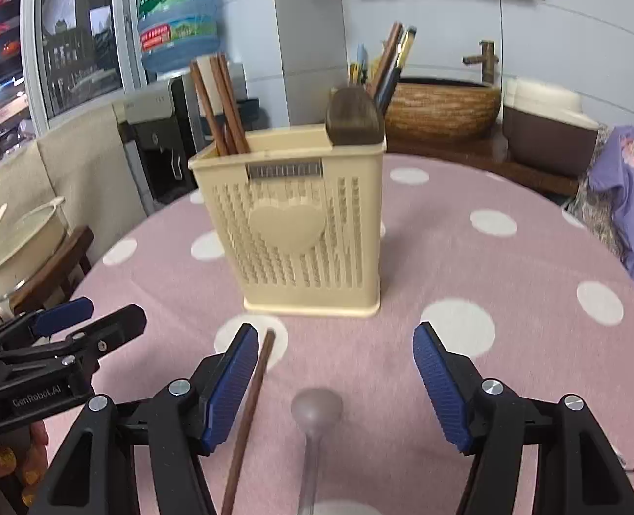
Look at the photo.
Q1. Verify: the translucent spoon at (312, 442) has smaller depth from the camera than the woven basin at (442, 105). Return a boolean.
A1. True

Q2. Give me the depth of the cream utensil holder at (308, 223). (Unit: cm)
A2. 21.9 cm.

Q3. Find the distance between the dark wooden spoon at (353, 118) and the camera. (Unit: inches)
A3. 6.5 in.

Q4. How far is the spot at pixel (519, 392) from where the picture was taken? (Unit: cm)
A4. 18.0 cm.

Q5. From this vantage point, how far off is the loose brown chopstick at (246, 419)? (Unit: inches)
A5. 7.9 in.

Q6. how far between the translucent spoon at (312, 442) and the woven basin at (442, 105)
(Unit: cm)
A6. 68.6 cm.

